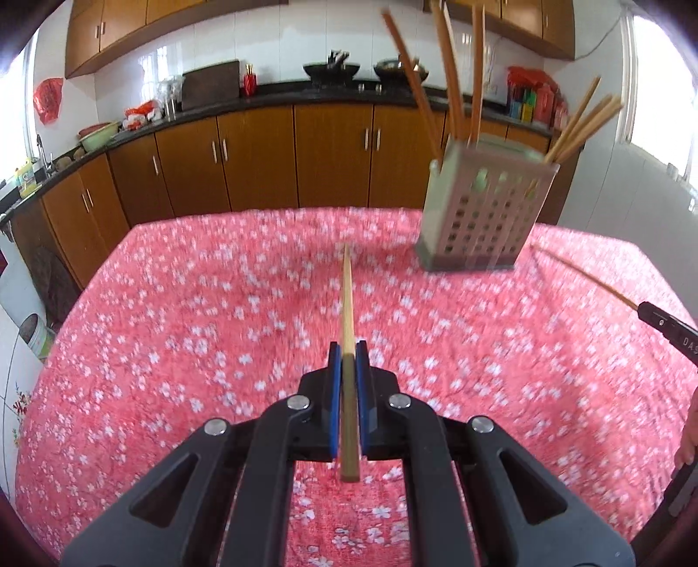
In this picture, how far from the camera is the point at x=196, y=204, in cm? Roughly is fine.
129
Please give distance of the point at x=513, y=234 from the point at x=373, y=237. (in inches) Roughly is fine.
7
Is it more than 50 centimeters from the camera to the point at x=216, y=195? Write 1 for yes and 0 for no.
1
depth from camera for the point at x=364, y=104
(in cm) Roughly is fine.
106
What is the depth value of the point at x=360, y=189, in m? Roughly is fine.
1.37
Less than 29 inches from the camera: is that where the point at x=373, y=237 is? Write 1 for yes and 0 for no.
1
